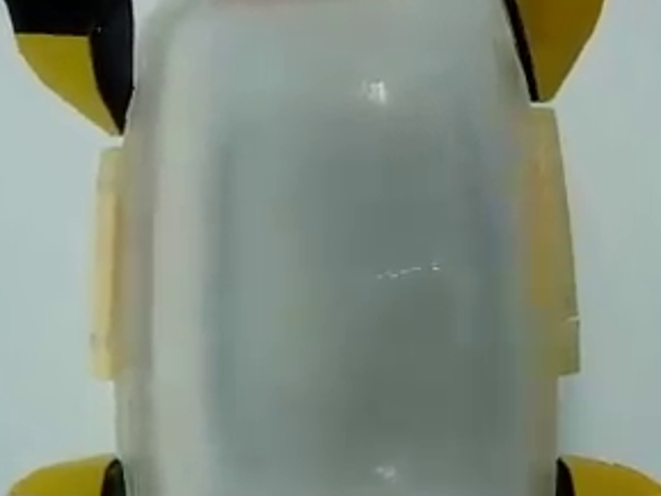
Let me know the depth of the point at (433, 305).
about 13.9 cm
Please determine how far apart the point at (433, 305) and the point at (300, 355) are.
about 4.3 cm
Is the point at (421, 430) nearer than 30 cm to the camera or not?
yes
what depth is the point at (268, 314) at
about 14.7 cm
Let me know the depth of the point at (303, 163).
about 15.1 cm
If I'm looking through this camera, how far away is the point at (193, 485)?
about 13.7 cm
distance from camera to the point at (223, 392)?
about 14.4 cm
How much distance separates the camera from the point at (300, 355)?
about 14.5 cm
